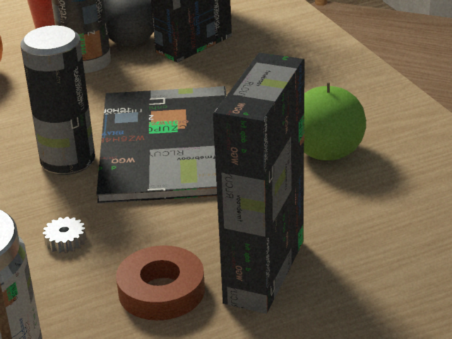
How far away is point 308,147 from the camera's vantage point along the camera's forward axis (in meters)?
0.944

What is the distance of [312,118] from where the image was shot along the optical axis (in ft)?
3.057

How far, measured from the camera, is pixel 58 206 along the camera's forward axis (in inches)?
36.42

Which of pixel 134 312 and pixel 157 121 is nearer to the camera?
pixel 134 312

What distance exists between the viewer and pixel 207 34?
3.812 ft

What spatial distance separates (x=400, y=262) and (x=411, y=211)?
72 millimetres

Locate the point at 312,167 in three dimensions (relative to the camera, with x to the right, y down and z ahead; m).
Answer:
(0.082, -0.002, 0.963)

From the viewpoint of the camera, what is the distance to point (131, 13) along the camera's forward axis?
113.9 centimetres

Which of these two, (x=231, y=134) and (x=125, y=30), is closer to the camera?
(x=231, y=134)

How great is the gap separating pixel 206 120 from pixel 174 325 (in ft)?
0.944

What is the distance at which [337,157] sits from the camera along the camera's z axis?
95.2cm

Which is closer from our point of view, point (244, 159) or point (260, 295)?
point (244, 159)

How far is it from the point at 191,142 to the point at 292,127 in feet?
0.762

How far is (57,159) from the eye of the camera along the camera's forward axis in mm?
953

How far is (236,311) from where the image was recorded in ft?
2.625

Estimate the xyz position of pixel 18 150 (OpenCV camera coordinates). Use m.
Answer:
(-0.204, -0.018, 1.006)

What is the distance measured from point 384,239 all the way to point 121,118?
1.020 feet

